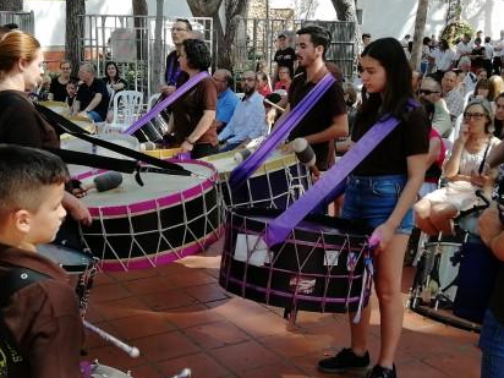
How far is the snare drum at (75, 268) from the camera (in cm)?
276.4
